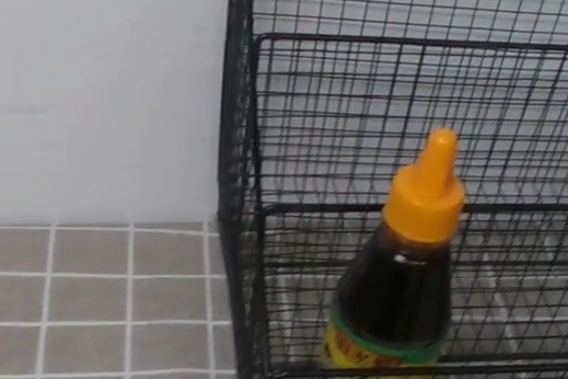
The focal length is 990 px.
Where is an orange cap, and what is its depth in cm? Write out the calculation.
Pixel: (429, 192)
Opposite edges: (412, 240), (450, 130)
Apparent size = sqrt((450 - 412)**2 + (240 - 130)**2) = 116 px
Actual size ~ 4.9 cm
Depth = focal length * actual size / apparent size = 990 * 4.9 / 116 = 41.8 cm
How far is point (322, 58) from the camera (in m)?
0.59
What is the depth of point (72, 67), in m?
0.56
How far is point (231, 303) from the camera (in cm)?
60.4
